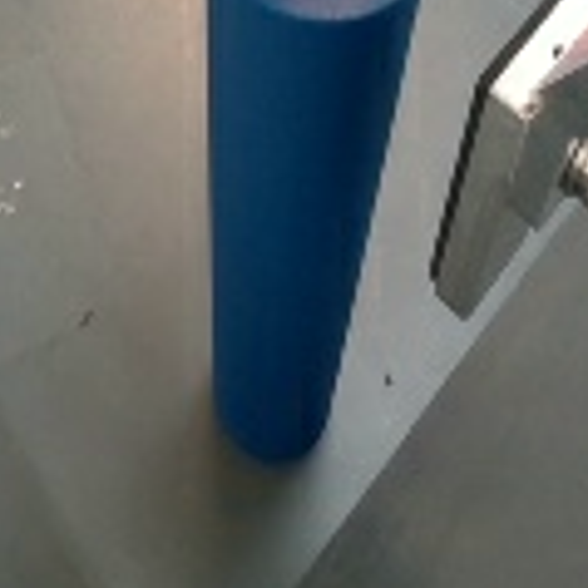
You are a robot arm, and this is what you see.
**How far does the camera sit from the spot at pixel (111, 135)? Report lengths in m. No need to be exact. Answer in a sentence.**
The camera sees the spot at pixel (111, 135) at a depth of 0.29 m.

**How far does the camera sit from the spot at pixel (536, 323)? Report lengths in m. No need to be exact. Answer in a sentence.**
The camera sees the spot at pixel (536, 323) at a depth of 0.25 m.

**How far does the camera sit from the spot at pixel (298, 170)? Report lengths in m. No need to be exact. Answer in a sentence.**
The camera sees the spot at pixel (298, 170) at a depth of 0.15 m.

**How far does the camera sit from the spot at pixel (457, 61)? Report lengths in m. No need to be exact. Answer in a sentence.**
The camera sees the spot at pixel (457, 61) at a depth of 0.32 m.

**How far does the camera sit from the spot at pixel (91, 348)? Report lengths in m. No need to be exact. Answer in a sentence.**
The camera sees the spot at pixel (91, 348) at a depth of 0.26 m.

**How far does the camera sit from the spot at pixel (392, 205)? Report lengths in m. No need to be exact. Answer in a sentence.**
The camera sees the spot at pixel (392, 205) at a depth of 0.29 m.

